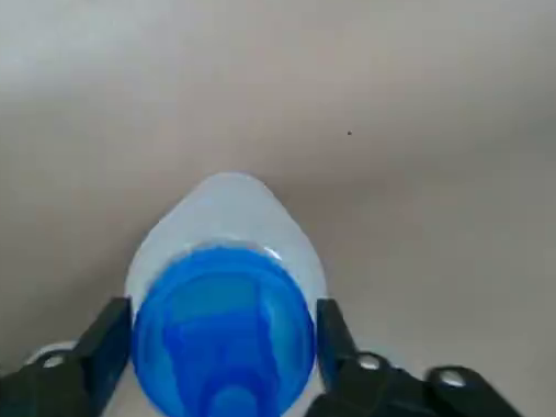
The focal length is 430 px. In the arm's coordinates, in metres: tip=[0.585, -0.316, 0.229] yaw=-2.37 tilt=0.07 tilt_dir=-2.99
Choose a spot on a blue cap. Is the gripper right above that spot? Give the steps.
Blue cap: at (223, 337)
Going straight down, the gripper lands at: (226, 314)
Offset right in the image ≈ 0.000 m
Offset up in the image ≈ 0.008 m (measured parallel to the ground, though from here the point appears below the landing spot)
Image right, in the arm's axes = (cos(yaw), sin(yaw)) = (cos(-2.37), sin(-2.37)) = (-0.717, -0.697)
Image up, in the arm's axes = (-sin(yaw), cos(yaw)) = (0.697, -0.717)
Move = offset right · image right + offset up · image up = 0.000 · (-0.717, -0.697) + 0.008 · (0.697, -0.717) = (0.006, -0.006) m
Goal = tip + move = (0.585, -0.316) + (0.006, -0.006) = (0.591, -0.322) m
Distance to move = √(0.006² + (-0.006)²) = 0.008 m
Lined up (within 0.02 m)? 0.008 < 0.02, so yes
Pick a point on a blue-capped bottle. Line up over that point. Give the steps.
Blue-capped bottle: at (226, 282)
Going straight down, the gripper lands at: (226, 314)
Offset right in the image ≈ 0.000 m
Offset up in the image ≈ 0.021 m
Image right, in the arm's axes = (cos(yaw), sin(yaw)) = (cos(-2.37), sin(-2.37)) = (-0.717, -0.697)
Image up, in the arm's axes = (-sin(yaw), cos(yaw)) = (0.697, -0.717)
Move = offset right · image right + offset up · image up = 0.000 · (-0.717, -0.697) + 0.021 · (0.697, -0.717) = (0.015, -0.015) m
Goal = tip + move = (0.585, -0.316) + (0.015, -0.015) = (0.600, -0.331) m
Distance to move = √(0.015² + (-0.015)²) = 0.021 m
Already lined up (within 0.02 m)? 0.021 ≥ 0.02, so no
